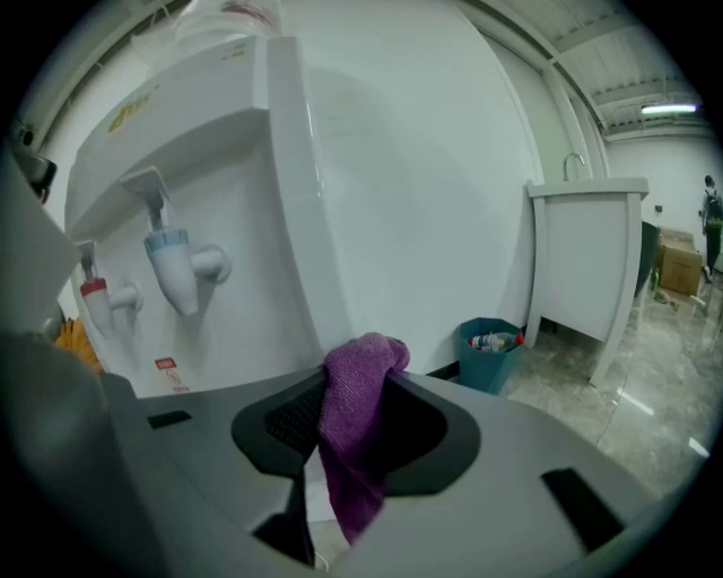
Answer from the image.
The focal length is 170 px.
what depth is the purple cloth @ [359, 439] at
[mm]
Approx. 86 millimetres
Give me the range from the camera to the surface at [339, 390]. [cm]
Approx. 8.4 centimetres
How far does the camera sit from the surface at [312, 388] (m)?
Approx. 0.079 metres
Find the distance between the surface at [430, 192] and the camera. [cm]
Approx. 46.7 centimetres
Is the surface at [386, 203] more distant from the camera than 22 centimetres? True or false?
True
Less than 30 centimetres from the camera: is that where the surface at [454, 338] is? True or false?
False
